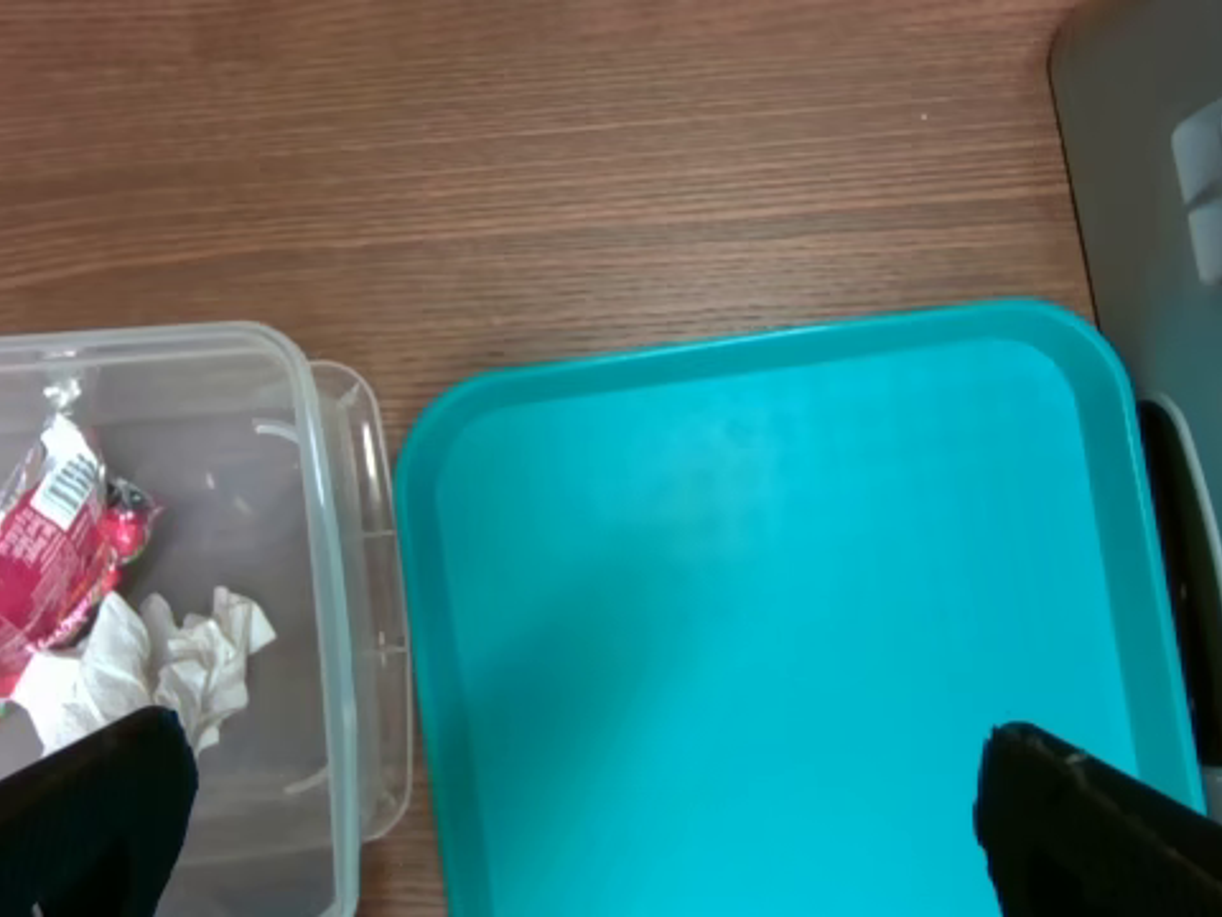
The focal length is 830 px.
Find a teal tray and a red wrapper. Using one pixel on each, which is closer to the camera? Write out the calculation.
Teal tray: at (780, 546), depth ≈ 34.3 cm
Red wrapper: at (21, 574), depth ≈ 29.8 cm
Comparison: 29.8 < 34.3
Answer: red wrapper
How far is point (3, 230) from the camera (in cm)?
34.1
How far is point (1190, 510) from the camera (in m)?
0.323
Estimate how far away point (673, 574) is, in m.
0.341
